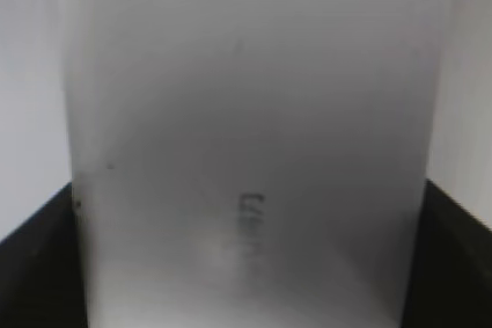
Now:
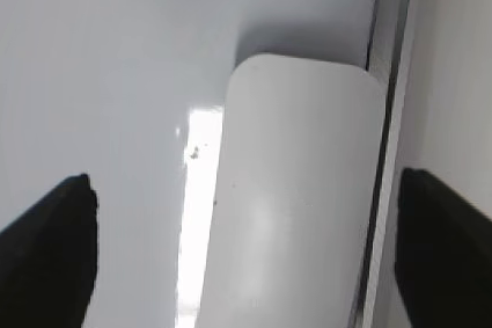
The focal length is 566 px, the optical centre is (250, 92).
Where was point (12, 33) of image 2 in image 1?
out of view
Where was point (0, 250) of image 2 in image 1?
on the gripper
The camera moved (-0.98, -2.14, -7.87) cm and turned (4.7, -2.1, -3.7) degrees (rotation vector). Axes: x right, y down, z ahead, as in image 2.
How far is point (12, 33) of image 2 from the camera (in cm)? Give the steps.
In image 1: out of view, so can't triangulate
Depth: about 23.7 cm
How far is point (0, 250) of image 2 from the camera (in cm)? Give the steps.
In image 1: it moves with the camera, so can't triangulate
Depth: about 8.7 cm
